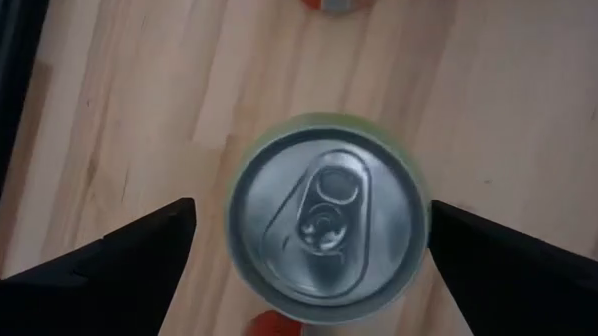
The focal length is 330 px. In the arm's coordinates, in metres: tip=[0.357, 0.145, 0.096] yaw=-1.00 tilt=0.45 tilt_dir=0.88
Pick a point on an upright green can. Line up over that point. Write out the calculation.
Upright green can: at (326, 221)
Going straight down, the gripper lands at: (313, 215)
Offset right in the image ~ 0.005 m
Offset up in the image ~ 0.000 m
Image right, in the arm's axes = (cos(yaw), sin(yaw)) = (cos(-1.00), sin(-1.00)) = (0.540, -0.841)
Image up, in the arm's axes = (-sin(yaw), cos(yaw)) = (0.841, 0.540)
Move = offset right * image right + offset up * image up = 0.005 * (0.540, -0.841) + 0.000 * (0.841, 0.540) = (0.003, -0.004) m
Goal = tip + move = (0.357, 0.145) + (0.003, -0.004) = (0.360, 0.141) m
Length of the move = sqrt(0.003**2 + (-0.004)**2) = 0.005 m
Already lined up (within 0.02 m)? 0.005 < 0.02, so yes
